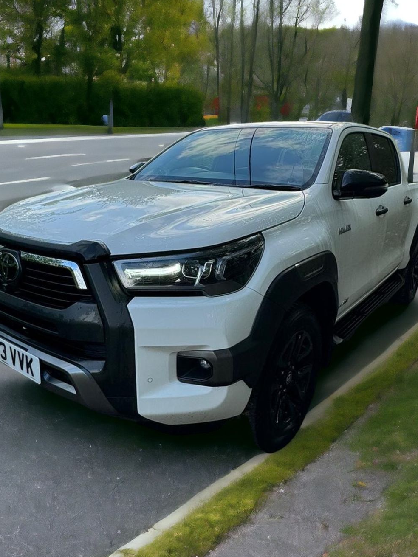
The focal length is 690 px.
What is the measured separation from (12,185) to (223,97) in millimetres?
45248

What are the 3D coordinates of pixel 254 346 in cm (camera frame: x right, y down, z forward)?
(21, 32, 327)

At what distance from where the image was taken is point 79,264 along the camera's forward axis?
3.22 metres

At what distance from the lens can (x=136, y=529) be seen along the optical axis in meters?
3.15

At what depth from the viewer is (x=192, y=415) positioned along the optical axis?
3.28 m

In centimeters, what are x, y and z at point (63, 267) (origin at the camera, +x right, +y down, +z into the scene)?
(-69, -5, 327)

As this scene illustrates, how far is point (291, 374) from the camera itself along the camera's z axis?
3.74 meters

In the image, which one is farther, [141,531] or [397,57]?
[397,57]

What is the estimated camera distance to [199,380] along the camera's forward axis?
321 cm

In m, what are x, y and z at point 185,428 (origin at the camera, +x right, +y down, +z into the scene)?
(-0.12, 0.75, 3.51)

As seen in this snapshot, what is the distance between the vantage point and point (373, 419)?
4.09 m

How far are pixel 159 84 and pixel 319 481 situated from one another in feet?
135

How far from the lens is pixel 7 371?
4792 mm

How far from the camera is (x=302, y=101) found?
60.1 metres

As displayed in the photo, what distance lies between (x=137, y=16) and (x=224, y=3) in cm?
1410

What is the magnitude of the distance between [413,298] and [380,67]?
192 ft

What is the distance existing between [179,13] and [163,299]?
135 ft

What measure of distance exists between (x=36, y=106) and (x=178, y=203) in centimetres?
3434

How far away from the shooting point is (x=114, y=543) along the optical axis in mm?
3048

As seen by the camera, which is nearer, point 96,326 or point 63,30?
point 96,326

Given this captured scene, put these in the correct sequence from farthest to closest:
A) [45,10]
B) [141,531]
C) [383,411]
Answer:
[45,10] > [383,411] > [141,531]

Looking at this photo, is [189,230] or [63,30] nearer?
[189,230]

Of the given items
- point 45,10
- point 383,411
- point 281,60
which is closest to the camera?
point 383,411
